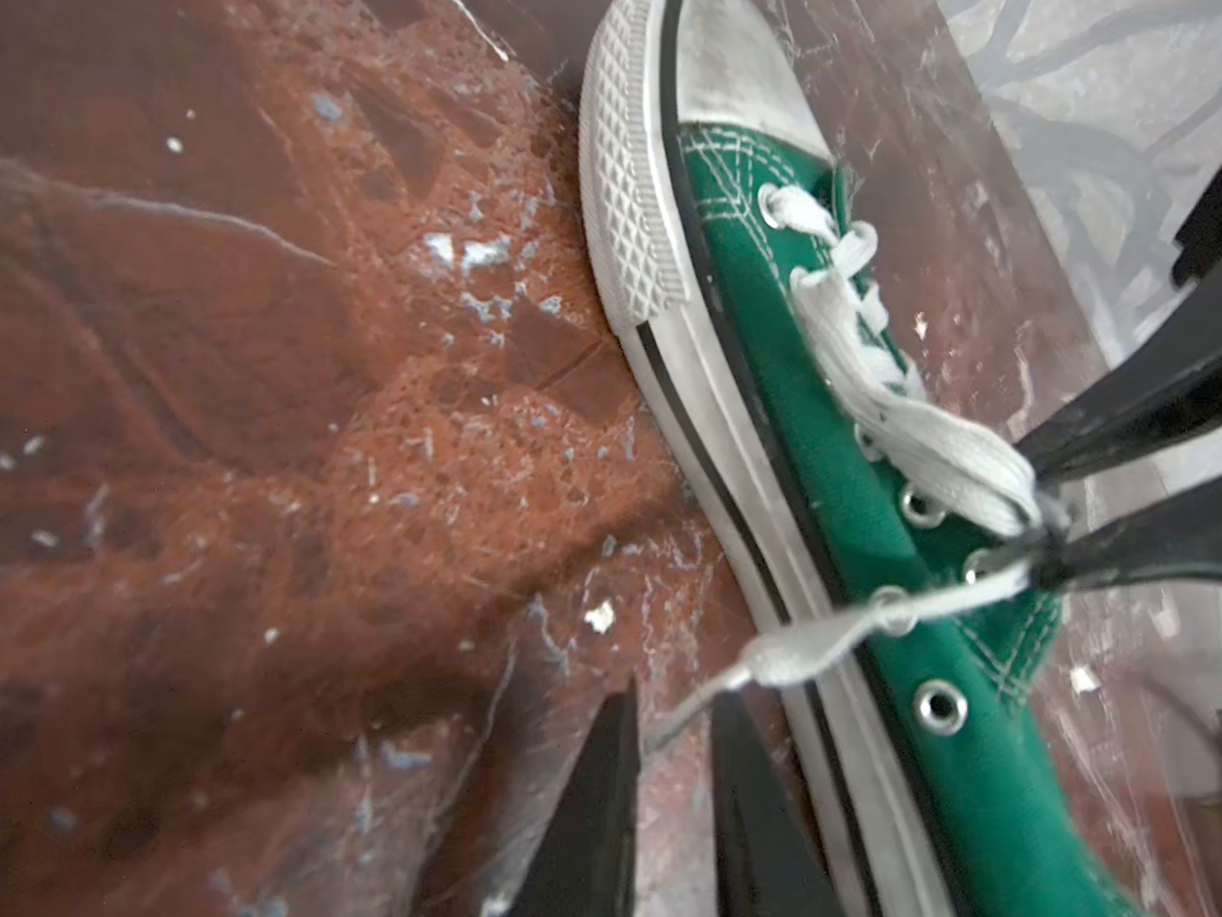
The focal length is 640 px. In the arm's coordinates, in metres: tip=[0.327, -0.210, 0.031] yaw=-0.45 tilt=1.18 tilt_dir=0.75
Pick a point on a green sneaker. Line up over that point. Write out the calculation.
Green sneaker: pixel (864, 498)
Where the gripper would land: (576, 745)
Offset right in the image ≈ 0.039 m
Offset up in the image ≈ 0.039 m
Image right, in the arm's axes = (cos(yaw), sin(yaw)) = (cos(-0.45), sin(-0.45)) = (0.900, -0.435)
Image up, in the arm's axes = (-sin(yaw), cos(yaw)) = (0.435, 0.900)
Move = offset right · image right + offset up · image up = 0.039 · (0.900, -0.435) + 0.039 · (0.435, 0.900) = (0.052, 0.018) m
New position = tip + move = (0.327, -0.210) + (0.052, 0.018) = (0.379, -0.192) m
Distance to move = √(0.052² + 0.018²) = 0.055 m
Lined up before moving (within 0.02 m)? 0.055 ≥ 0.02, so no
